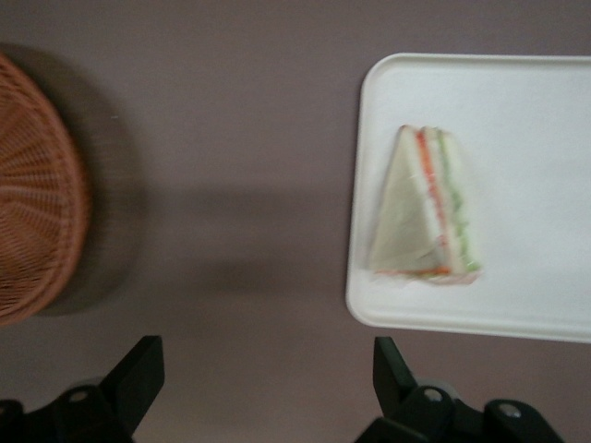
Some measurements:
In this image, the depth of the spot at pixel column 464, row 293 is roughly 14.5 inches.
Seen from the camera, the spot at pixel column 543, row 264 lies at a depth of 14.0 inches.
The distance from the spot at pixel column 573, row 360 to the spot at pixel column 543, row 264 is 4.5 inches.
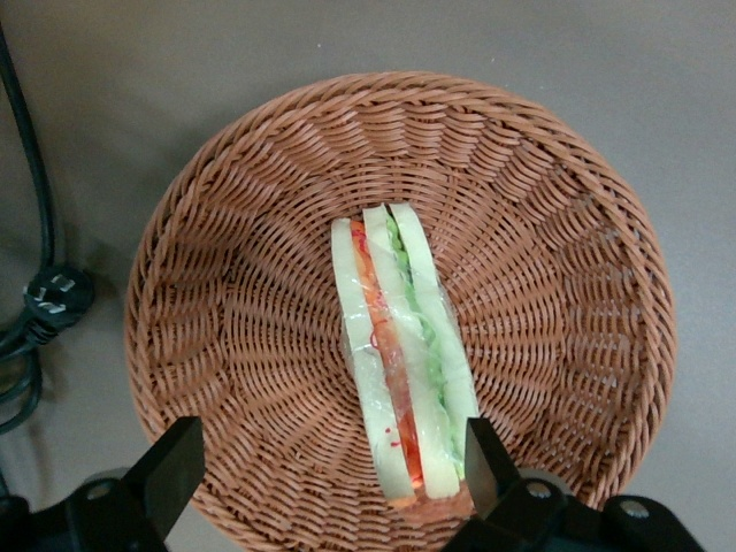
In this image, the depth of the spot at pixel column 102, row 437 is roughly 12.3 inches.
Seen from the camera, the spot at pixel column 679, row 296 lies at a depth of 11.0 inches.
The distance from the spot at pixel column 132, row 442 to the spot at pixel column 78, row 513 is 9.8 inches.
